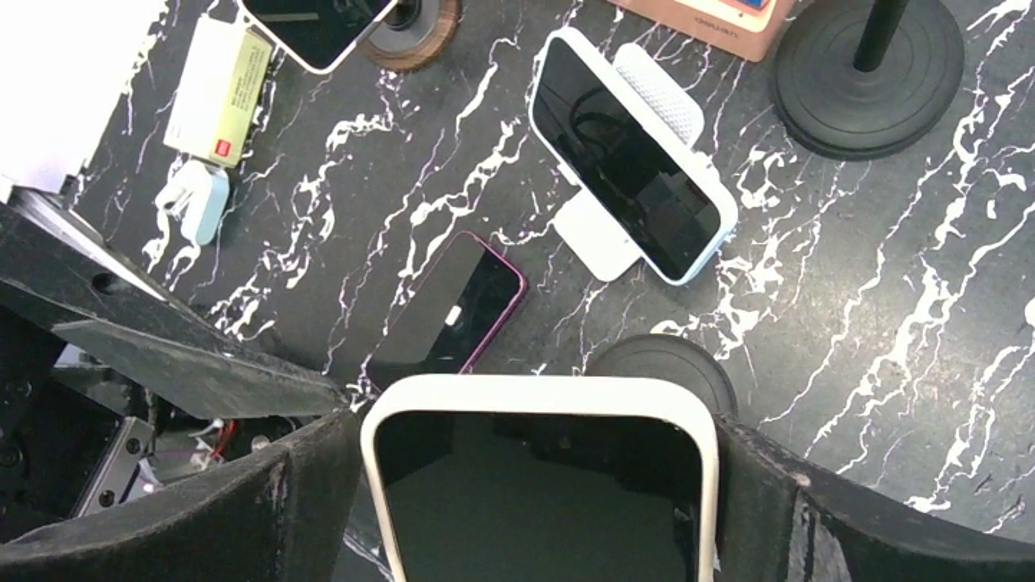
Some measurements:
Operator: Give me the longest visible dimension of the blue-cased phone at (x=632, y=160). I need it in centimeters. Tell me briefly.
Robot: The actual length of the blue-cased phone at (x=632, y=160) is close to 15.2 cm.
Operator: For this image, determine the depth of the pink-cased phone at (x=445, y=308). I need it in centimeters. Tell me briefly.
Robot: Relative to the camera, the pink-cased phone at (x=445, y=308) sits at a depth of 48.3 cm.
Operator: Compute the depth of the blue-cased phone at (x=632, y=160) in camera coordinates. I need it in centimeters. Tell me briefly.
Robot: Along the camera's viewing axis, the blue-cased phone at (x=632, y=160) is 34.5 cm out.
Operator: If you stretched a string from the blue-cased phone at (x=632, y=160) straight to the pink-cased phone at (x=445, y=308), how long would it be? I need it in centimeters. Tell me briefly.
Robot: Between the blue-cased phone at (x=632, y=160) and the pink-cased phone at (x=445, y=308), the distance is 20.2 cm.
